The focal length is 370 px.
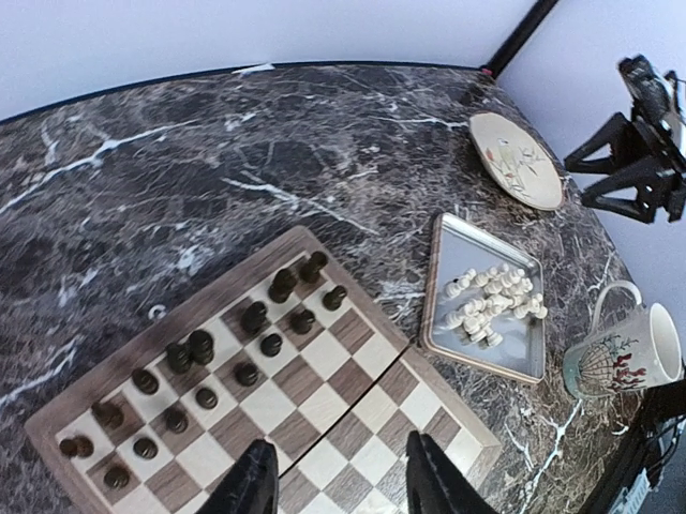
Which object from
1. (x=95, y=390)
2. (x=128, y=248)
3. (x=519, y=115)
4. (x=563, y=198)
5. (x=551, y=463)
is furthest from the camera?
(x=519, y=115)

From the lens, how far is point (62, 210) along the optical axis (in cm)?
27.7

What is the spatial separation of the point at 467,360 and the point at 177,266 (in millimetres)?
288

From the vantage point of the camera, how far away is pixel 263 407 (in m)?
0.247

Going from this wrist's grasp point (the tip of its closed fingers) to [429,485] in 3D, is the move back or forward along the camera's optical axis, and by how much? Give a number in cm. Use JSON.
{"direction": "back", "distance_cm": 2.7}

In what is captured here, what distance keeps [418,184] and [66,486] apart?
466mm

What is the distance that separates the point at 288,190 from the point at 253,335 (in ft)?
0.542

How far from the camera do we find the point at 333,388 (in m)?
0.271

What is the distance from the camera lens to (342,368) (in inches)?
11.03

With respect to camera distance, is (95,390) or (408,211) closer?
(95,390)

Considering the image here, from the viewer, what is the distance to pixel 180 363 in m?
0.214

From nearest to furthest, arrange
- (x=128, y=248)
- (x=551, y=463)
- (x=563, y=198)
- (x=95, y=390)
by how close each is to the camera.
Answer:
1. (x=95, y=390)
2. (x=128, y=248)
3. (x=551, y=463)
4. (x=563, y=198)

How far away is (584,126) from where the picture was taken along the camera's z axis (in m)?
0.625

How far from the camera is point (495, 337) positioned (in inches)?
14.10

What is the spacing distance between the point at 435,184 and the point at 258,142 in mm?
225

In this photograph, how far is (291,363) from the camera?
0.882 feet

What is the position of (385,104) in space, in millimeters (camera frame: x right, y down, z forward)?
(75, -222, 498)

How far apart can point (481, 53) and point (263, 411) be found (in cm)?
81.3

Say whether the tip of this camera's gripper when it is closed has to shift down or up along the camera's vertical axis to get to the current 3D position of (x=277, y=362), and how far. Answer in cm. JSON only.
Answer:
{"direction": "down", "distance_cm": 2.4}

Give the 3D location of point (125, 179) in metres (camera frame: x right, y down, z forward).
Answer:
(-0.203, -0.077, 0.314)

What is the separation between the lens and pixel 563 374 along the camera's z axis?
0.387 meters

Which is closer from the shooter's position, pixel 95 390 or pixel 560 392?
pixel 95 390

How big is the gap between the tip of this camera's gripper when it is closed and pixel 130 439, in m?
0.194

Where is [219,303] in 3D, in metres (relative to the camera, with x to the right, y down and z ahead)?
(-0.087, 0.035, 0.271)

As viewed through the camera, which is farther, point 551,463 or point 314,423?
point 551,463

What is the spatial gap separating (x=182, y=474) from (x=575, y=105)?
88.7 cm

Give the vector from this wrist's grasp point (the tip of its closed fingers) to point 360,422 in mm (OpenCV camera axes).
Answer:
(18, 73, 172)
